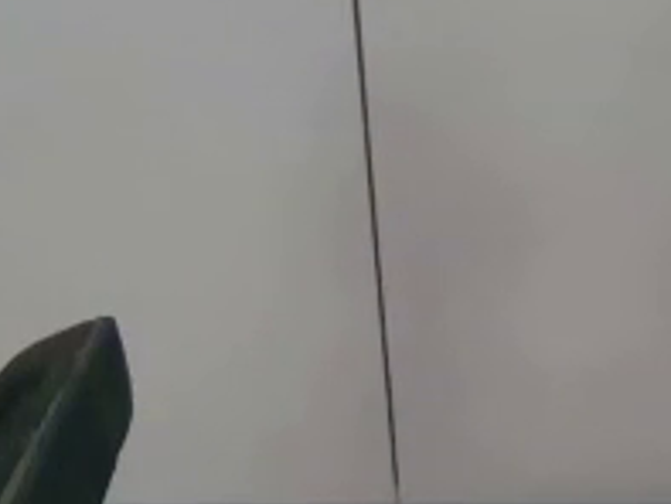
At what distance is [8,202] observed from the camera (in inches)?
26.72

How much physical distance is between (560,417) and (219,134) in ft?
0.992

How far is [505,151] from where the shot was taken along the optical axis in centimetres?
63.3

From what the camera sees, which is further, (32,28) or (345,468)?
(345,468)

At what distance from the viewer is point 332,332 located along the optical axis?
0.723 metres

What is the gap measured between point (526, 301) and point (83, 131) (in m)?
0.278

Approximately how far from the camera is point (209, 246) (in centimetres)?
68.7

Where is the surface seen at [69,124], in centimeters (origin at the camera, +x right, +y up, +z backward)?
(-14.3, 6.8, -64.4)

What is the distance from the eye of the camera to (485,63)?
60.2 centimetres

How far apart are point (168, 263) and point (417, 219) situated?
155mm

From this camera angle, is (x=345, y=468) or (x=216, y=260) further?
(x=345, y=468)

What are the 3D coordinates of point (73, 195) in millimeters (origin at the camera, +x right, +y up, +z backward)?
(-149, 30, -672)

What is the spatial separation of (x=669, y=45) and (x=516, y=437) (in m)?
0.303

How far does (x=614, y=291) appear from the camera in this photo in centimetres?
68.5

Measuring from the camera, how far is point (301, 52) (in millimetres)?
608

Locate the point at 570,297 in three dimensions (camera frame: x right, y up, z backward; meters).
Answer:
(0.148, -0.028, -0.691)

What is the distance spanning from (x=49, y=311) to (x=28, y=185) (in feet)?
0.306

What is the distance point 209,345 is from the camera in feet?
2.412

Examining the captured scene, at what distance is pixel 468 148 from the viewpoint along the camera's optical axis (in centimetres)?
63.4

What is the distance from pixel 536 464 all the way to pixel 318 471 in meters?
0.158
